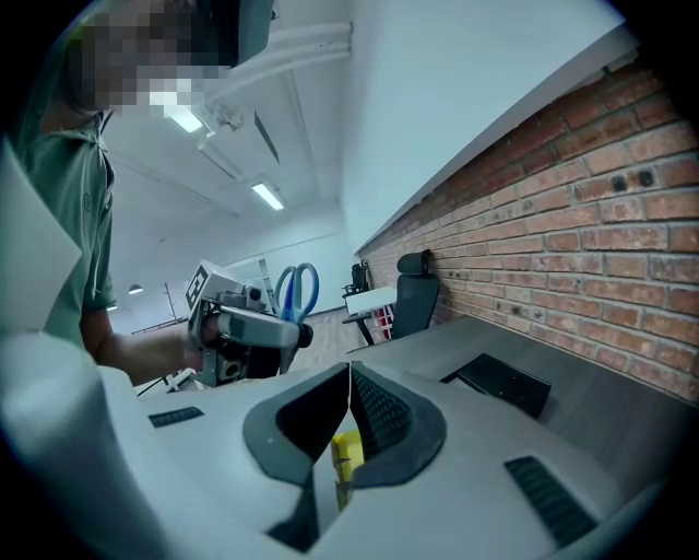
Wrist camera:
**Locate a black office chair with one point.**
x=417, y=290

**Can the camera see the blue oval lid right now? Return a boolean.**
false

